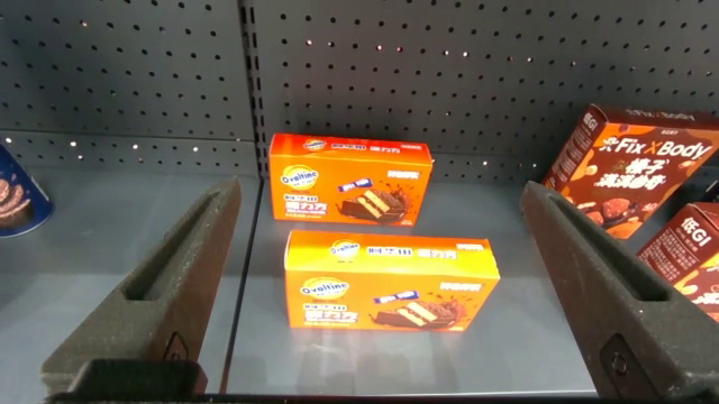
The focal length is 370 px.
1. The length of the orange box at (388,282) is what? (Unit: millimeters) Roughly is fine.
From one end to the other, the orange box at (388,282) is roughly 175 mm.
